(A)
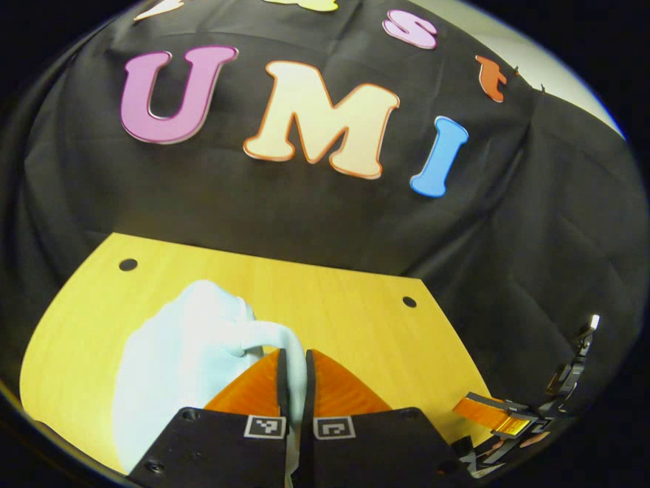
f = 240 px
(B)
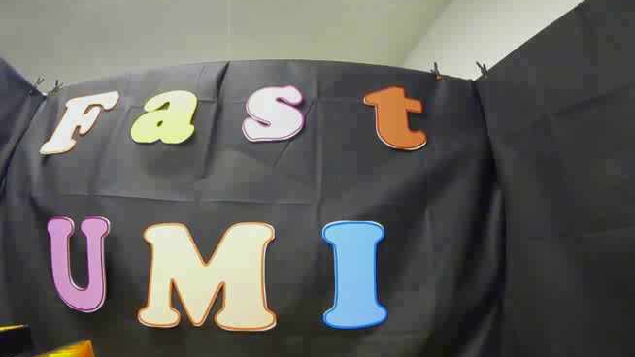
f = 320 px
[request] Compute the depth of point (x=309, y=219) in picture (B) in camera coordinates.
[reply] 78.4cm
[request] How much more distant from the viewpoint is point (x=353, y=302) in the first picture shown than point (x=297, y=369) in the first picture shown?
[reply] 46.5cm
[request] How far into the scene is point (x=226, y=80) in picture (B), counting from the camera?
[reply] 100.9cm
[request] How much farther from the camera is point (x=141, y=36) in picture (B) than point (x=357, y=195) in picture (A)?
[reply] 124.1cm
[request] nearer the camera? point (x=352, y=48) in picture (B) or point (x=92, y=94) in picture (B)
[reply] point (x=92, y=94) in picture (B)
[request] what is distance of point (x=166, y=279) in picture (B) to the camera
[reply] 67.2cm
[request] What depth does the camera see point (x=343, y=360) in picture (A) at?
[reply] 39.8cm
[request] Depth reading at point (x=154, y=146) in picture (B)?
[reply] 84.7cm
